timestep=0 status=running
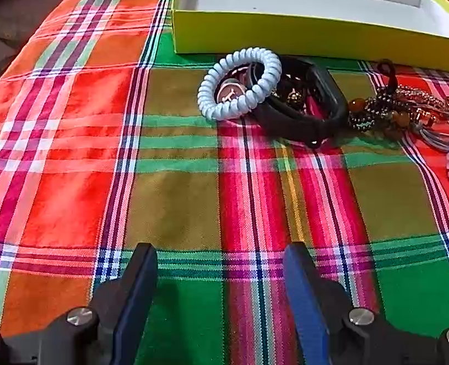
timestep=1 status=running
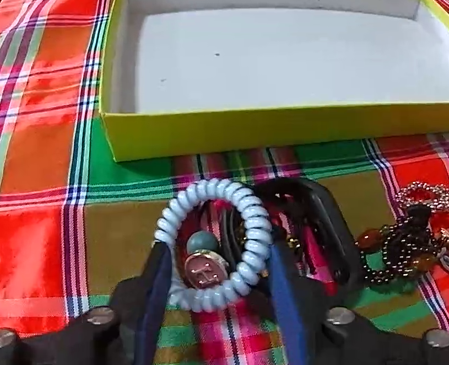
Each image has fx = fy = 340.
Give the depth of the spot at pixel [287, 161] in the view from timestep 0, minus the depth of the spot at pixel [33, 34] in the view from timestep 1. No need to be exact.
-5 centimeters
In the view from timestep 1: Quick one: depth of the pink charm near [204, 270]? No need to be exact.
13 centimeters
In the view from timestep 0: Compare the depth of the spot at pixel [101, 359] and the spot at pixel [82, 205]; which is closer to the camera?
the spot at pixel [101, 359]
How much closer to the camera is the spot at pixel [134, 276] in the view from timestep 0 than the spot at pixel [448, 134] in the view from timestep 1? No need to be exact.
10 centimeters
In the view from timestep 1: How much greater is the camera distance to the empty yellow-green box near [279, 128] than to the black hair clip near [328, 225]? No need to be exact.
2 centimeters
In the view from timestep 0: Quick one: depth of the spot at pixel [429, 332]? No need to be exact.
11 centimeters
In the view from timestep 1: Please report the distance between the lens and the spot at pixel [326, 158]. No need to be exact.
18 centimeters
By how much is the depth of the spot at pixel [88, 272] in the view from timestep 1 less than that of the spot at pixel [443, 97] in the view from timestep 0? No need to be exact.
8 centimeters
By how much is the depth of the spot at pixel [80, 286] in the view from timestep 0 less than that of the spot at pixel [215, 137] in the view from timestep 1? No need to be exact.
3 centimeters
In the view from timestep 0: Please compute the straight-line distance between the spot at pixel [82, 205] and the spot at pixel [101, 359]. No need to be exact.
10 centimeters
